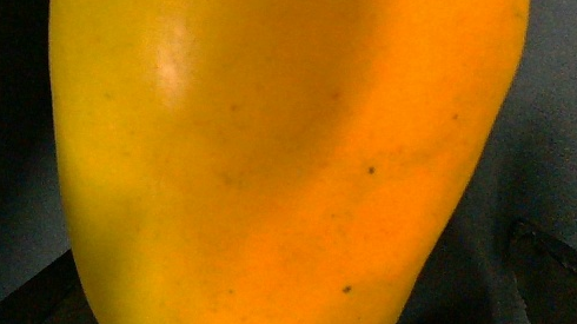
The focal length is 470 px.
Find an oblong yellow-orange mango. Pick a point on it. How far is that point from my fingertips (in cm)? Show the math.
Where the fingertips would meet: at (296, 212), depth ≈ 10.0 cm
Oblong yellow-orange mango: at (283, 101), depth ≈ 5.0 cm
Forward = object depth − fingertip depth = 5.0 − 10.0 = -5.0 cm
Right of the fingertips ≈ -0.5 cm
Down from the fingertips ≈ -2.3 cm
Straight-line distance = √(forward² + right² + down²) = √((-5.0)² + (-0.5)² + (-2.3)²) = 5.5 cm
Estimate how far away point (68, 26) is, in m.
0.054
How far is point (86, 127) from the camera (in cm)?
5.6
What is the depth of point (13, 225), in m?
0.119
